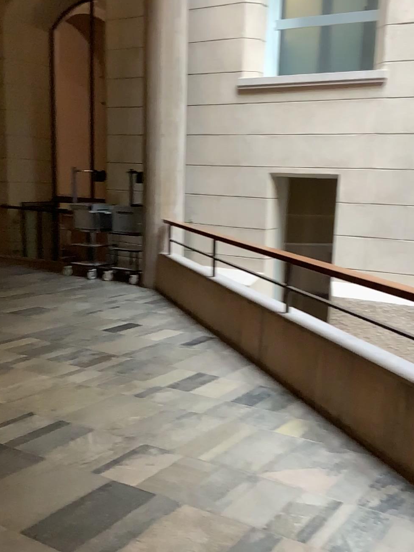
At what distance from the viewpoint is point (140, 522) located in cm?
288

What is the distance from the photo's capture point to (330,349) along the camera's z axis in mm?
4284

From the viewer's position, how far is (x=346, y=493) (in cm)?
321

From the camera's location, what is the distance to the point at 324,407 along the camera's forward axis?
433 cm

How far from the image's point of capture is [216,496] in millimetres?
3146

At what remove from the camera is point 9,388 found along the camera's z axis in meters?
4.61

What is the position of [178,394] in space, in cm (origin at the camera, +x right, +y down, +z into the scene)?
(-20, 81, 459)

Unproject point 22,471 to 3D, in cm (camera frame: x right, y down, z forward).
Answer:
(-93, 98, 336)

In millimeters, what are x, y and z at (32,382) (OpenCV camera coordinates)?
(-1232, 750, 4745)

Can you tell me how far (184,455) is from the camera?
362 cm

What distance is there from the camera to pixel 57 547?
266 centimetres

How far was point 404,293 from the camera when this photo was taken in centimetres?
346
